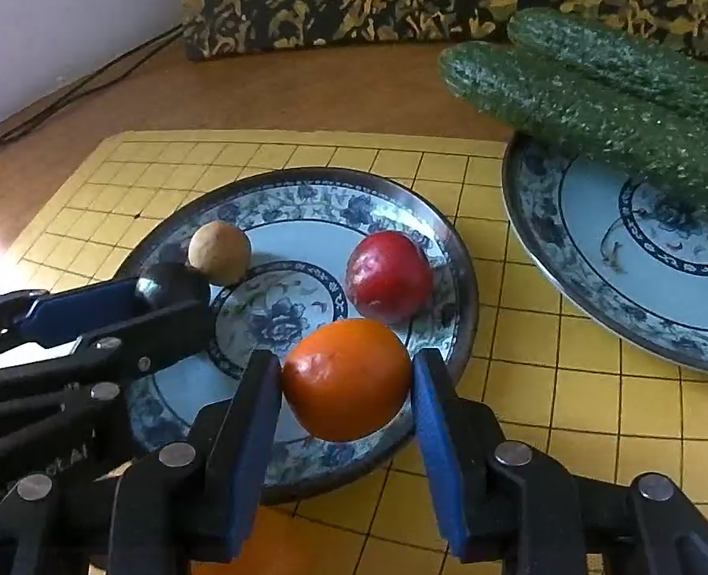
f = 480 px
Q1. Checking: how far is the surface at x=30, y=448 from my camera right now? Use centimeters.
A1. 8.0 centimeters.

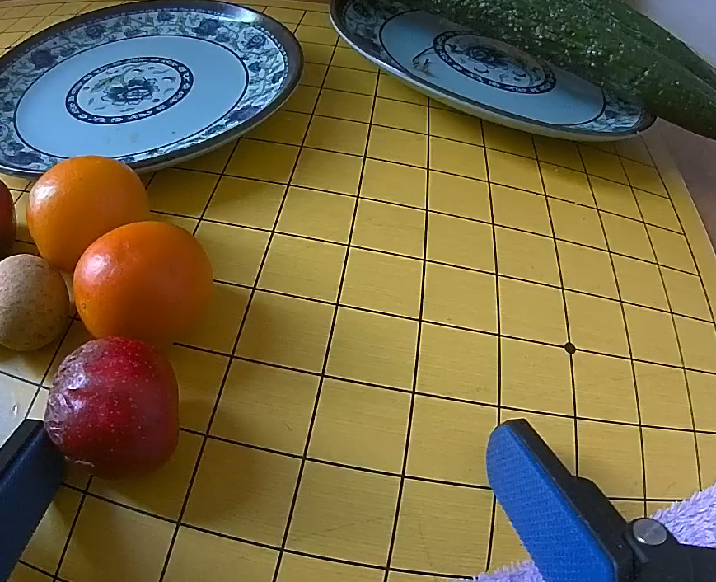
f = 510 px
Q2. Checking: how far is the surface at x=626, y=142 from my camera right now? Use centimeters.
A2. 22.3 centimeters.

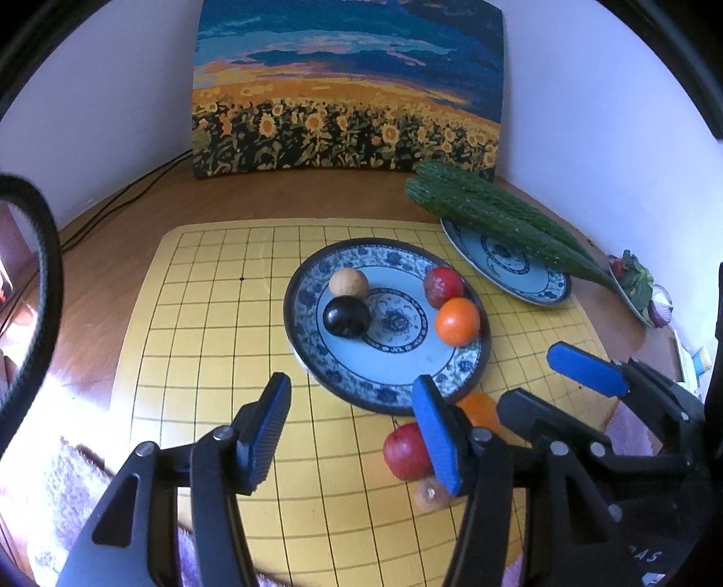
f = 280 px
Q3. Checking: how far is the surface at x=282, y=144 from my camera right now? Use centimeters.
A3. 31.0 centimeters.

